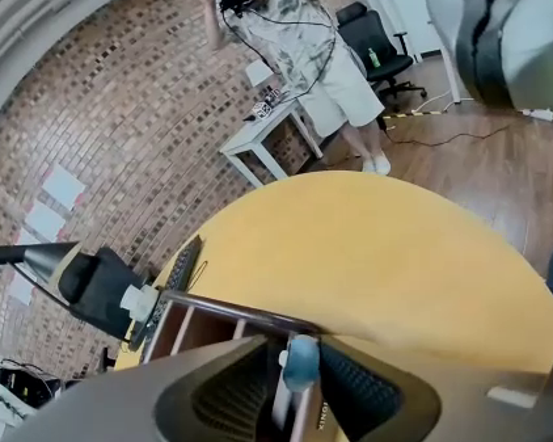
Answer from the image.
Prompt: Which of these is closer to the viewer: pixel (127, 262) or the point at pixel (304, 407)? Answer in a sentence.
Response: Pixel (127, 262) and the point at pixel (304, 407) differ in depth, and the closer of them is the point at pixel (304, 407).

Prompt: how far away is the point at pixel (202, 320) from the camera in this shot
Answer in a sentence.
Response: From the viewpoint of this photo, the point at pixel (202, 320) is 0.155 m away.

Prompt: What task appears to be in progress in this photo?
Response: The gripper appears to be handling a small bluish object at a compartmented tray on the table.

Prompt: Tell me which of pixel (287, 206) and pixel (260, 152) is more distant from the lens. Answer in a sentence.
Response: When pixel (287, 206) and pixel (260, 152) are compared by camera distance, the farther is pixel (260, 152).

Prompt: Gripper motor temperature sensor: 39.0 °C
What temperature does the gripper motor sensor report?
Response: The gripper motor sensor reports a temperature of 39.0 °C.

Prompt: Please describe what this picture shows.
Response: The picture shows a tilted view from a gripper over a rounded yellow tabletop holding a compartmented tray, with a person in light-coloured clothing, a small white table, a black office chair and a brick-patterned wall in the background.

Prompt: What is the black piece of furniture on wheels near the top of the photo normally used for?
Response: It is an office chair, which is normally used for sitting at a desk or workstation.

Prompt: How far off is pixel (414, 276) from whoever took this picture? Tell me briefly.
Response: In camera coordinates, pixel (414, 276) has a depth of 0.153 m.

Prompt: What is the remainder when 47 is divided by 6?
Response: The remainder is 5.

